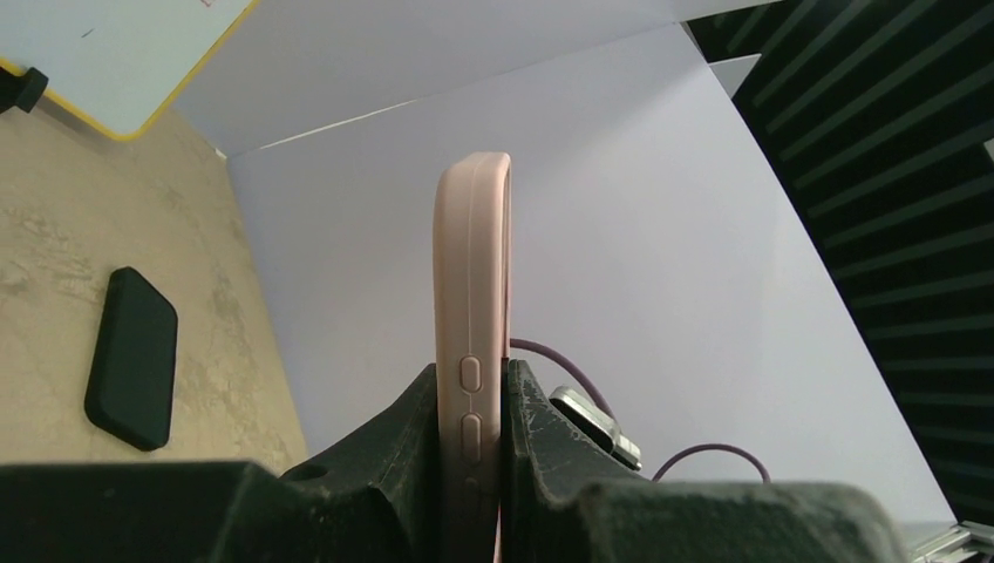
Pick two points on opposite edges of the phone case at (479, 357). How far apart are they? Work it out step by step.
True span ≈ 1.3 cm
Endpoints: (436, 357), (505, 357)
Span in pixels = 505 − 436 = 69 px
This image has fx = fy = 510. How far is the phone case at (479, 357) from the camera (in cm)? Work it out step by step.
Distance from the camera = focal length × true span ÷ span in pixels = 510 × 1.3 ÷ 69 = 9.6 cm
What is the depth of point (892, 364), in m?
2.284
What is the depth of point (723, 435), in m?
0.814
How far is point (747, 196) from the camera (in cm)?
91.9
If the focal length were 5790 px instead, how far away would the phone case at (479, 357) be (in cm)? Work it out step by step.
Distance from the camera = focal length × true span ÷ span in pixels = 5790 × 1.3 ÷ 69 = 109.1 cm
